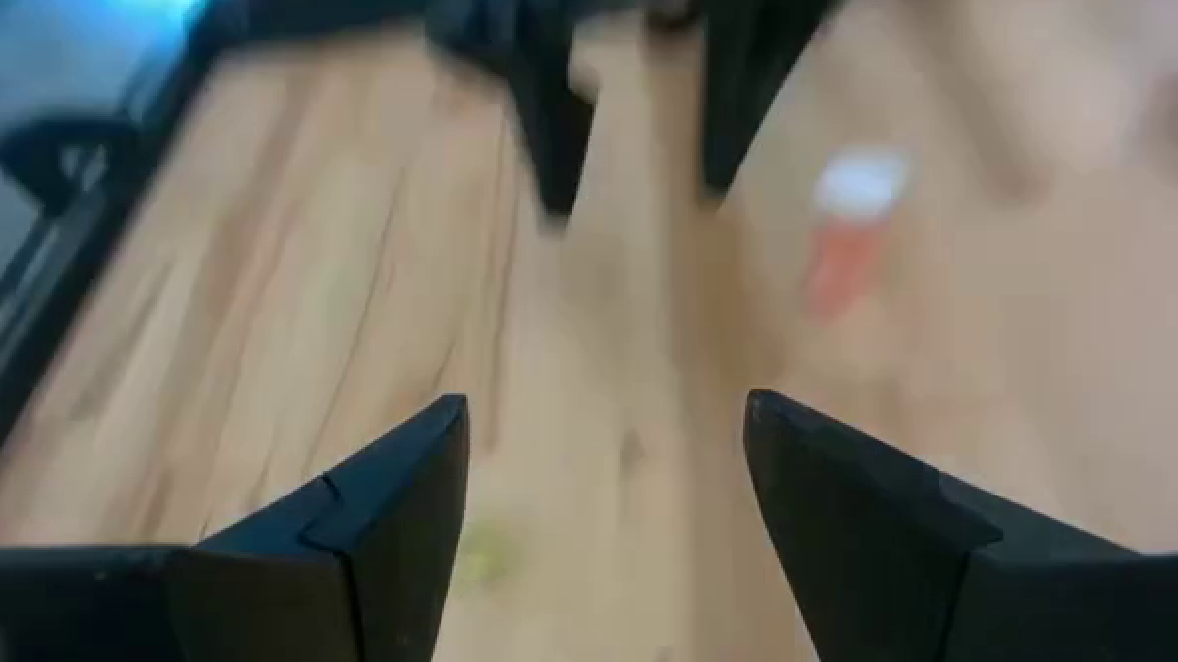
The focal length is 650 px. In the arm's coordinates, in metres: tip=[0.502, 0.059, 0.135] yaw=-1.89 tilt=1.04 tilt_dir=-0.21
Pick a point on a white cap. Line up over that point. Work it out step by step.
White cap: at (866, 174)
Spot straight below the gripper: (655, 621)
Gap right in the picture ≈ 0.092 m
Gap up in the picture ≈ 0.127 m
Picture right, in the arm's axes = (cos(yaw), sin(yaw)) = (cos(-1.89), sin(-1.89)) = (-0.314, -0.949)
Picture up, in the arm's axes = (-sin(yaw), cos(yaw)) = (0.949, -0.314)
Move = gap right × picture right + gap up × picture up = 0.092 × (-0.314, -0.949) + 0.127 × (0.949, -0.314) = (0.092, -0.127) m
Goal = tip + move = (0.502, 0.059) + (0.092, -0.127) = (0.594, -0.068) m
Length of the move = √(0.092² + (-0.127)²) = 0.157 m
Lined up before moving (within 0.02 m)? 0.157 ≥ 0.02, so no
